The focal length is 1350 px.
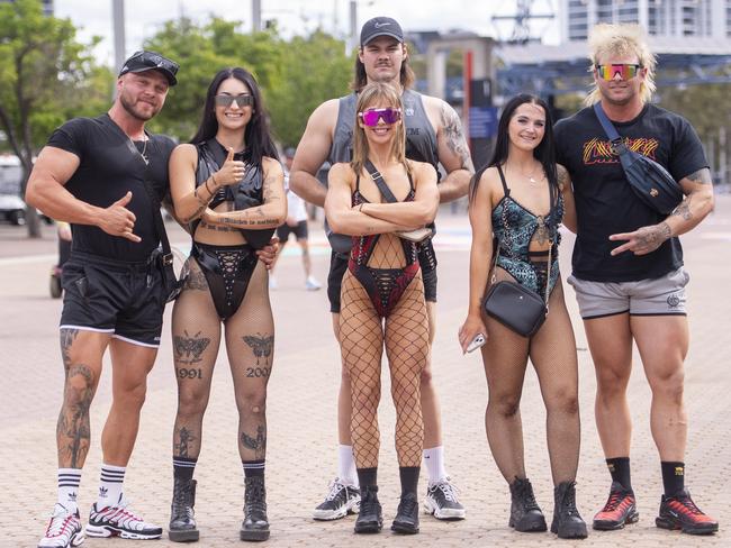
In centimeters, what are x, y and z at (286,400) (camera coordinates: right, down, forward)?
(-56, 90, 960)

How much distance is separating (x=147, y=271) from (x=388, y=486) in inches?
69.1

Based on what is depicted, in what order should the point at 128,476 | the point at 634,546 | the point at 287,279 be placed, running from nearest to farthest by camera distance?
the point at 634,546 < the point at 128,476 < the point at 287,279

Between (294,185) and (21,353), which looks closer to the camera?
(294,185)

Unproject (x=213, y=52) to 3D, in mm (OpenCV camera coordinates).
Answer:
(-5097, -7430, 45312)

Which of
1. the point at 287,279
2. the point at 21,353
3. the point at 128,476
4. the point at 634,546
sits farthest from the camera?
the point at 287,279

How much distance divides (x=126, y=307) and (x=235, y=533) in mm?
1089

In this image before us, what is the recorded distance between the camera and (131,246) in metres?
5.83

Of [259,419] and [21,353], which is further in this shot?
[21,353]

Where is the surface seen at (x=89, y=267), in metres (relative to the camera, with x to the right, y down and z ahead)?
(-1.18, -0.03, 5.79)

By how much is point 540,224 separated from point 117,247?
5.95 feet

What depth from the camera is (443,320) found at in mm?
14305

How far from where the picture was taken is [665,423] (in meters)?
5.96

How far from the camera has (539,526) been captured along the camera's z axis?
579cm

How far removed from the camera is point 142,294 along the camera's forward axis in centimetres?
585

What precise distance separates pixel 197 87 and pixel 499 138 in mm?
39045

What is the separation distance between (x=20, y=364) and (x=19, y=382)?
1.02 metres

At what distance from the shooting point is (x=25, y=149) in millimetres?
35750

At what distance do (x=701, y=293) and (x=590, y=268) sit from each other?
1168cm

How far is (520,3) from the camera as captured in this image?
6203cm

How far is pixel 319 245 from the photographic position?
2931 cm

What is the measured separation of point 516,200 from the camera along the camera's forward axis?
579 centimetres

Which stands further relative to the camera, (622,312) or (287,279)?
(287,279)
